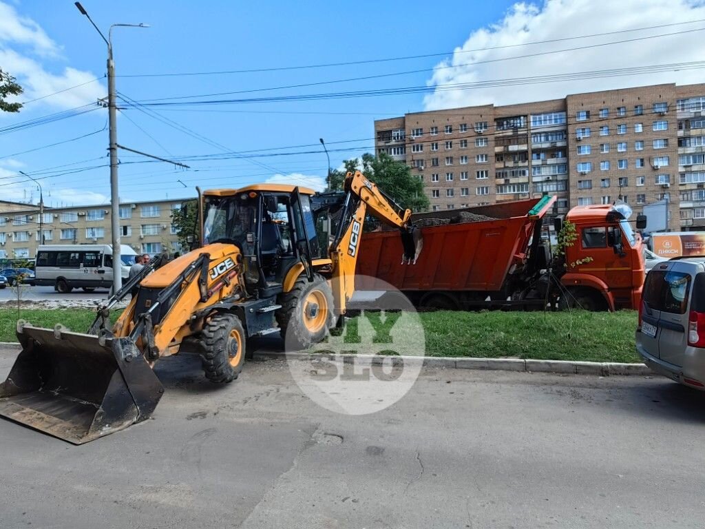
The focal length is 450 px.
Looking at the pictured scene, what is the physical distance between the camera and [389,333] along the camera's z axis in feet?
29.2

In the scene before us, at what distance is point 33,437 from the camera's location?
471 cm

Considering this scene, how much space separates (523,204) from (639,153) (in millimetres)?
63667

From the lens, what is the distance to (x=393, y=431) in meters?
4.77

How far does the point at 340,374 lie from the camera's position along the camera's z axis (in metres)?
7.07

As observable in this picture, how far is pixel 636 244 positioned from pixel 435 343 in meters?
6.06

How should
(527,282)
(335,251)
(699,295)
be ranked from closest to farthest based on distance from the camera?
(699,295) → (335,251) → (527,282)

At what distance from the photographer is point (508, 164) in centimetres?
6925

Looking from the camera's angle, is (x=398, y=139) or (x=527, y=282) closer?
(x=527, y=282)

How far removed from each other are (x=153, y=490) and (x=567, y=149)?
73.0 m

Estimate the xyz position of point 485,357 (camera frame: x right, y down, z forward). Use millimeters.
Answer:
(2172, 1510, 7387)

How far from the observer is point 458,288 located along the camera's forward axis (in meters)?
11.7

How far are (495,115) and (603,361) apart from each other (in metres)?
69.3

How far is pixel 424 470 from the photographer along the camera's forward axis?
12.7 ft

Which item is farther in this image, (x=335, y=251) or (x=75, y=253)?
(x=75, y=253)

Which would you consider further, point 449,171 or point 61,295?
point 449,171

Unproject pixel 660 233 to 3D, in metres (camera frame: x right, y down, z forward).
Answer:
(17.05, -1.70, 25.08)

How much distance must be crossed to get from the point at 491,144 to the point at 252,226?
220ft

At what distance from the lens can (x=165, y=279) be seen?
19.7 feet

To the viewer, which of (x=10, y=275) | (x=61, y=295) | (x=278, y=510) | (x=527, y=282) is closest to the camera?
(x=278, y=510)

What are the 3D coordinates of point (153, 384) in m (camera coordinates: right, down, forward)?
(-2.23, 1.33, 5.06)

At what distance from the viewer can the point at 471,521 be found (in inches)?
122

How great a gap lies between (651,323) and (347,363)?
439 centimetres
